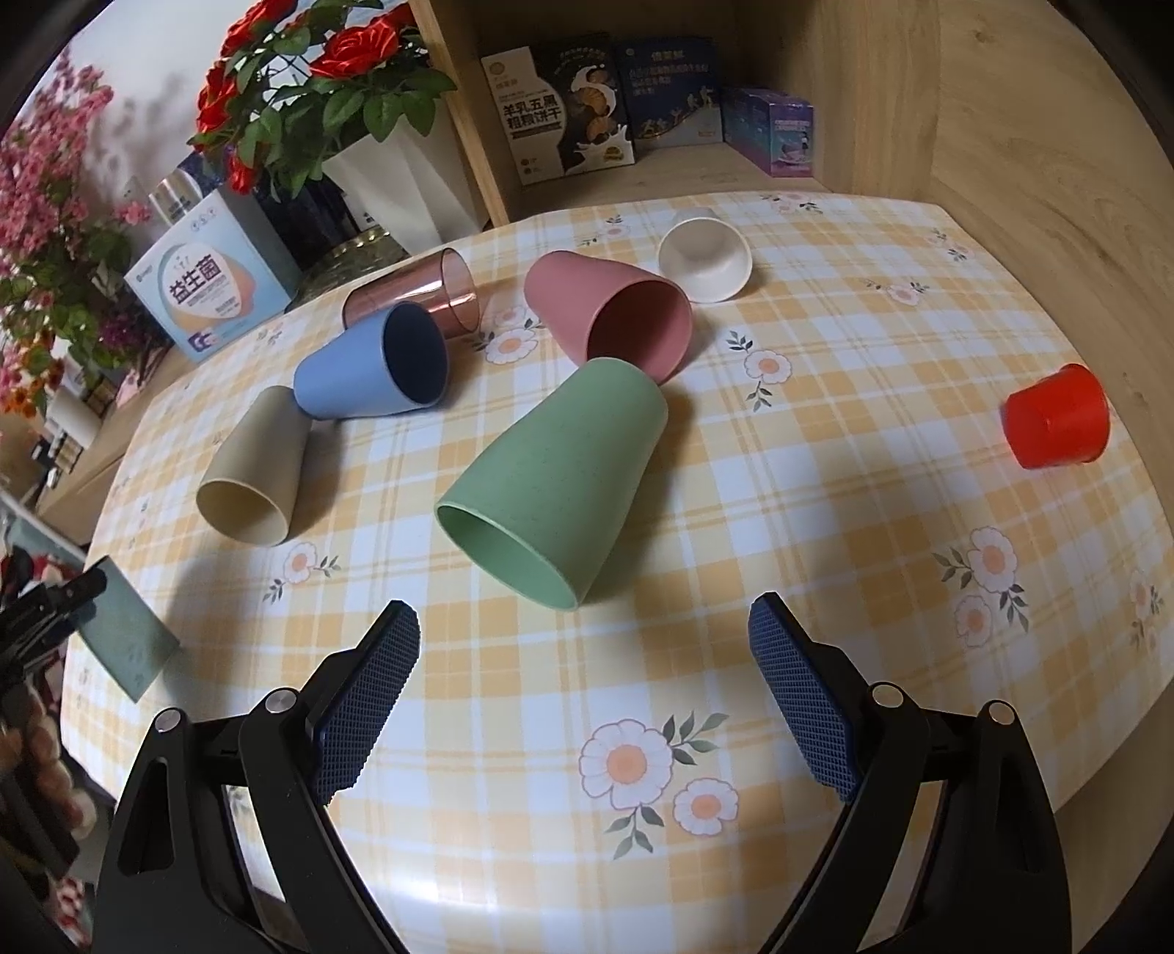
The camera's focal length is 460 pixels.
1. If only the right half of the picture were blacked out, would the beige cup @ (246,505) be mostly blacked out too?
a: yes
b: no
b
2. Suppose a toss meant for the green cup @ (536,511) hit the beige cup @ (246,505) instead. Did it go wide to the left or right of the target, as seen by the camera?
a: right
b: left
b
